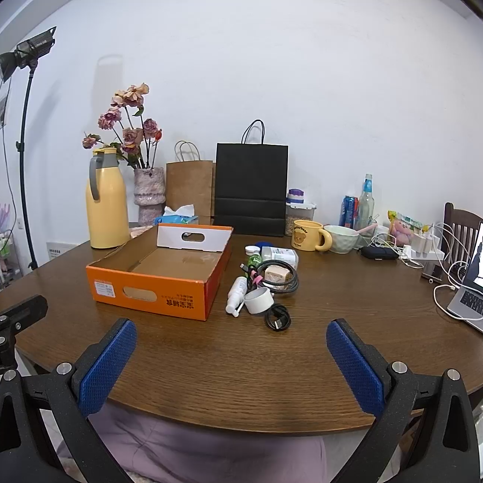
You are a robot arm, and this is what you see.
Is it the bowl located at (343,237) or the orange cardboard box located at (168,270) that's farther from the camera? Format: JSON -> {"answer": "bowl"}
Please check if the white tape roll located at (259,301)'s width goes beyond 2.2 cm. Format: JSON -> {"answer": true}
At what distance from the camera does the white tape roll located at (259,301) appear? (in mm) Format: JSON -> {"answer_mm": 345}
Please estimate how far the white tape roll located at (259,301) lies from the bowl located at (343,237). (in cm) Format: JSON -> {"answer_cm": 42}
